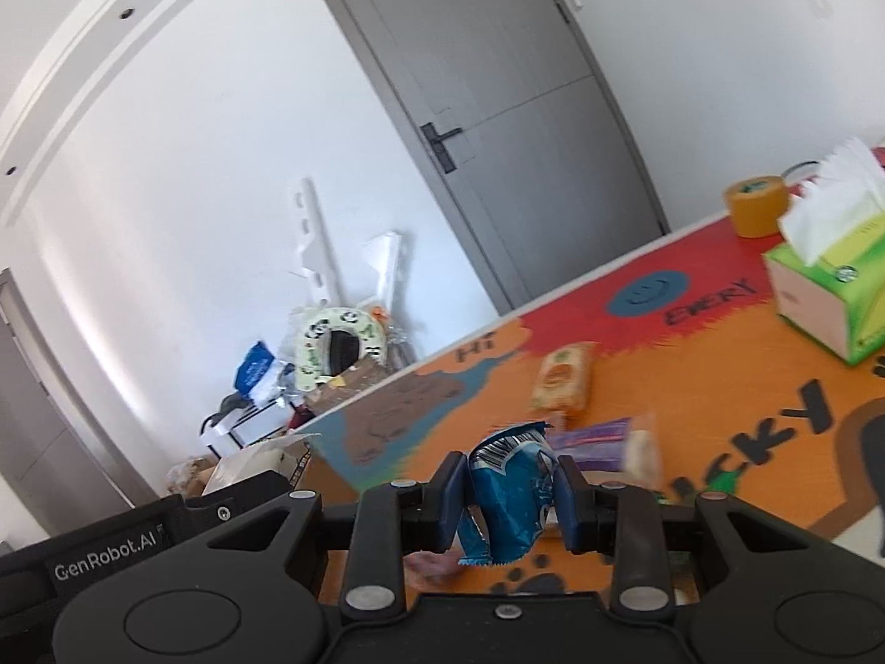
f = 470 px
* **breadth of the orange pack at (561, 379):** 4.5 cm.
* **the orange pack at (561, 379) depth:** 37.2 cm.
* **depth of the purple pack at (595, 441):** 26.7 cm.
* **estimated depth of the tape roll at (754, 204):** 44.2 cm.
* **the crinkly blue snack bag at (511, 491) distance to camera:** 12.2 cm.
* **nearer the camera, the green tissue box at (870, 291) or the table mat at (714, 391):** The green tissue box.
